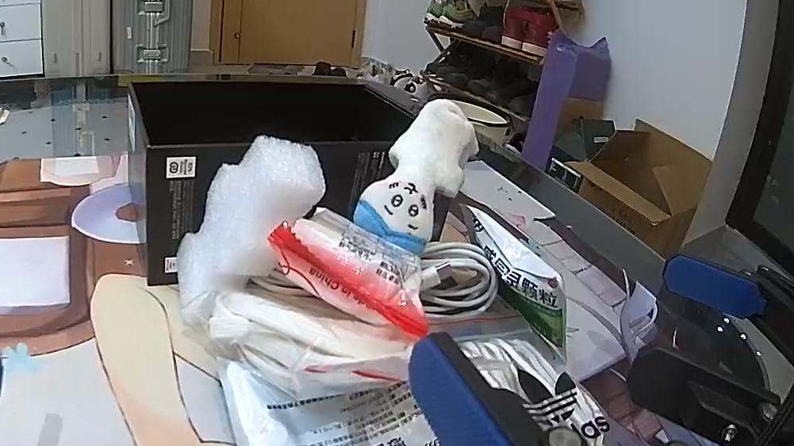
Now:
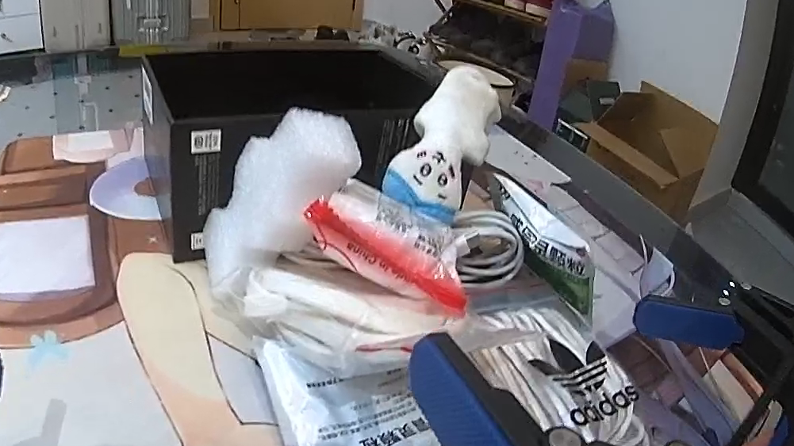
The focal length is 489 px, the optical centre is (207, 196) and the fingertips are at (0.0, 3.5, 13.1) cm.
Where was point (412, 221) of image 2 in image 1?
[377, 249]
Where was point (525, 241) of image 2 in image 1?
[498, 272]
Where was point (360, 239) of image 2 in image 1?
[322, 264]
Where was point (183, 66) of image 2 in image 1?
[162, 93]
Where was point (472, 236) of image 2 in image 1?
[442, 267]
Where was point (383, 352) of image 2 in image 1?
[335, 375]
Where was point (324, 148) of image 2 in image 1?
[288, 175]
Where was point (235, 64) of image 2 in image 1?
[215, 93]
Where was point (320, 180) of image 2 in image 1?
[284, 206]
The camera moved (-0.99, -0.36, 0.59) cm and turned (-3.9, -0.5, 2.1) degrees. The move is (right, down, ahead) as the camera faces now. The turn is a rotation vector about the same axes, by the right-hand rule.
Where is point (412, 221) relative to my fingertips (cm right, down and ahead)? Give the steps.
Same point in image 1: (377, 249)
Lens distortion: too large to triangulate
Estimated depth ≈ 16.2 cm
Right of the camera ≈ 7.3 cm
Down from the camera ≈ 0.9 cm
From the fingertips = (right, down, depth) − fingertips = (7.3, 0.9, 16.2) − (0.0, 3.5, 13.1) = (7.3, -2.6, 3.1) cm
Would closing now pinch that exact spot? no
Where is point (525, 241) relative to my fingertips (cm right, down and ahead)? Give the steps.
Same point in image 1: (498, 272)
Lens distortion: too large to triangulate
Estimated depth ≈ 19.4 cm
Right of the camera ≈ 15.0 cm
Down from the camera ≈ 2.1 cm
From the fingertips = (right, down, depth) − fingertips = (15.0, 2.1, 19.4) − (0.0, 3.5, 13.1) = (15.0, -1.4, 6.3) cm
Would closing now pinch that exact spot? no
